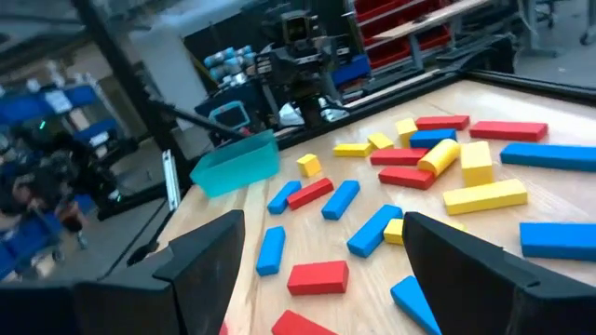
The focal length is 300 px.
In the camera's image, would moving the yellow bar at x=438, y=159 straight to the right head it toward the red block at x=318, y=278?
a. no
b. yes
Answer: a.
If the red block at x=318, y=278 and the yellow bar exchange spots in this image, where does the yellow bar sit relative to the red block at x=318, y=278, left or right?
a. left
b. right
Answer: a.
